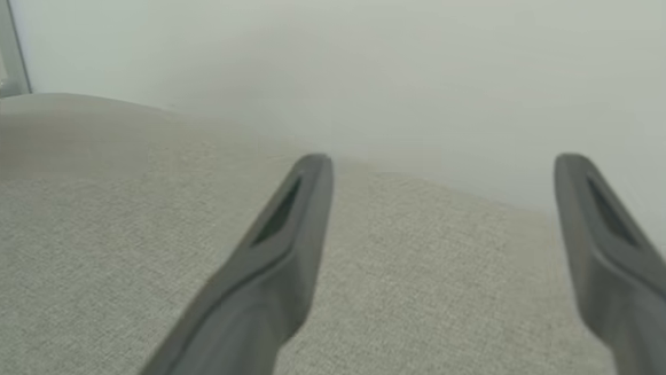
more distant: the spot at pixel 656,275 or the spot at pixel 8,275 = the spot at pixel 8,275
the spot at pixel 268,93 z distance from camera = 75 cm
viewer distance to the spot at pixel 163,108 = 89 cm
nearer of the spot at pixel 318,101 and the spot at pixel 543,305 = the spot at pixel 543,305
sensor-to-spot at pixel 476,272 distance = 33 cm
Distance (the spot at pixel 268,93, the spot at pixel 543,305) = 53 cm
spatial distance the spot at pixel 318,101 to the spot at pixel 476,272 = 42 cm
